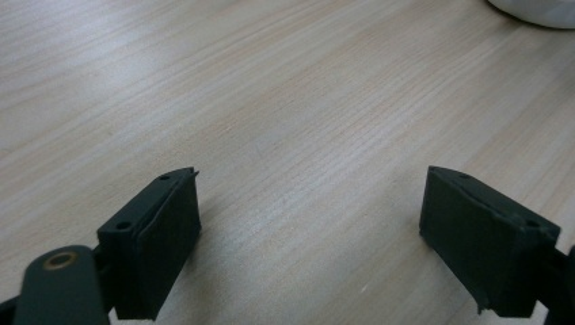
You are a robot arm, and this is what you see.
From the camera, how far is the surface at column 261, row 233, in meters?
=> Around 0.107 meters
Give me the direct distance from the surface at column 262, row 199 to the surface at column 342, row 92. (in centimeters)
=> Around 6.5 centimeters
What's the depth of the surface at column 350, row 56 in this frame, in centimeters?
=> Around 15.1 centimeters
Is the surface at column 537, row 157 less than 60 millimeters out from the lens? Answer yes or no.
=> No
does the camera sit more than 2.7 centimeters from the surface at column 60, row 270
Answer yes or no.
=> Yes
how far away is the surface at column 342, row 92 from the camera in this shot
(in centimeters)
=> Around 13.9 centimeters
